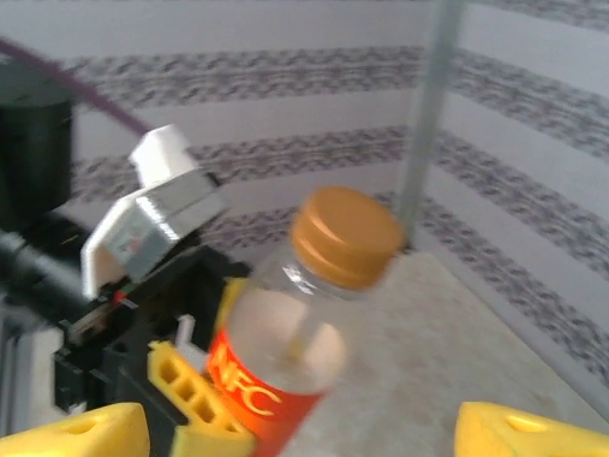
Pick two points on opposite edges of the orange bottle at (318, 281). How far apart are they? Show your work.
Physical size ~ 11.3 cm
Edge pixels: (241, 421), (366, 196)
Size in the image = sqrt((366 - 241)**2 + (421 - 196)**2) = 257 px
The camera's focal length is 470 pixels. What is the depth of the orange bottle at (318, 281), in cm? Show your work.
Distance from the camera = focal length * physical size / size in the image = 470 * 11.3 / 257 = 20.7 cm
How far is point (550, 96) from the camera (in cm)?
62.7
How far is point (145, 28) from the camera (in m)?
0.592
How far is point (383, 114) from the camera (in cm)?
81.2
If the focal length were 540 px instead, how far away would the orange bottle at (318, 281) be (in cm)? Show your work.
Distance from the camera = focal length * physical size / size in the image = 540 * 11.3 / 257 = 23.7 cm
